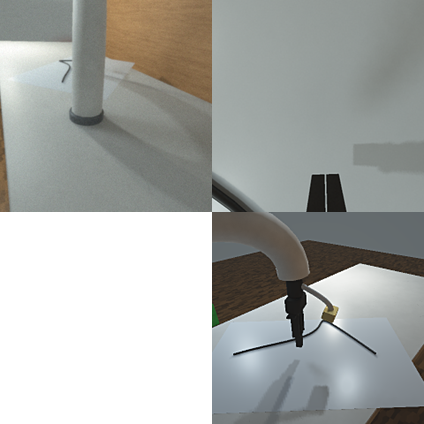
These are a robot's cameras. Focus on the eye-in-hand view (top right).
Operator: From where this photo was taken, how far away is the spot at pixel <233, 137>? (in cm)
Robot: It's roughly 16.3 cm from the lens.
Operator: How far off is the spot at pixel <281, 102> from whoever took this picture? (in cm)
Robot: Somewhere near 15.4 cm.
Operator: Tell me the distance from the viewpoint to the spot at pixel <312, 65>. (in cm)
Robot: Looks like 14.6 cm.
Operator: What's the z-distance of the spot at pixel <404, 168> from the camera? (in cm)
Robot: Its depth is about 17.3 cm.
